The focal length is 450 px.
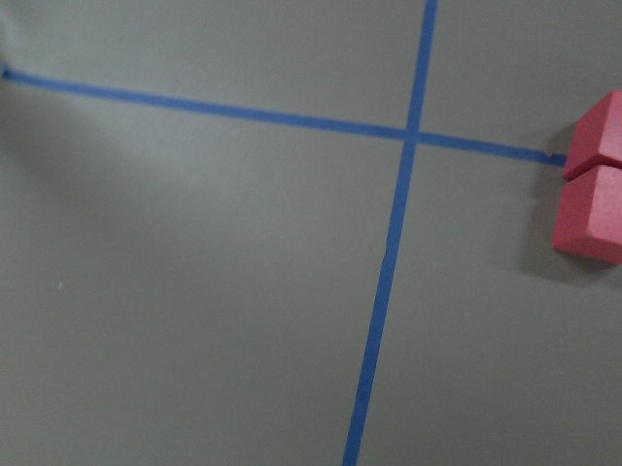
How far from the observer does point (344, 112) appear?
14.15 inches

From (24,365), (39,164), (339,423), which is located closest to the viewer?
(339,423)

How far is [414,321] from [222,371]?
0.145 m

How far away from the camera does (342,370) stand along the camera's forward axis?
1.066 ft

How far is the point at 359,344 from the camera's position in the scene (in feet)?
1.073

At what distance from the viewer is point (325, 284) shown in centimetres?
33.6

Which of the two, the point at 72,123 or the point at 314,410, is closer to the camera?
the point at 314,410

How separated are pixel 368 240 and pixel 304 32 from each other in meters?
0.182

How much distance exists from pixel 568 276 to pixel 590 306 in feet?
0.083

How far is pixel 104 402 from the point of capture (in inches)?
13.14

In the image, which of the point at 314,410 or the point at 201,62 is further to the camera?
the point at 201,62

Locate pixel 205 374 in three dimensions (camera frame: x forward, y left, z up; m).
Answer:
(0.332, 0.077, -0.103)

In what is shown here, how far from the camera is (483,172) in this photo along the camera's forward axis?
343 mm

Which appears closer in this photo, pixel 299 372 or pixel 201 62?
pixel 299 372

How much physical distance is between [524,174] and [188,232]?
261 millimetres

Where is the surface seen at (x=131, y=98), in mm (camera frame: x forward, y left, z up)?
(375, 149, 113)

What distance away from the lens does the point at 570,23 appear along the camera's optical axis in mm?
359

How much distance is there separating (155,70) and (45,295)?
20.3 centimetres

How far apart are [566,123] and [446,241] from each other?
0.430ft

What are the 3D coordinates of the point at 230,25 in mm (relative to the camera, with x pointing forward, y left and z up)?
(380, 68, 177)

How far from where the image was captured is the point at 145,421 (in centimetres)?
32.9

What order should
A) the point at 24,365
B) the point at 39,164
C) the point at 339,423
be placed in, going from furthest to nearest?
the point at 39,164 > the point at 24,365 > the point at 339,423

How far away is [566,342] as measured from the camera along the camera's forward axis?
1.041 feet
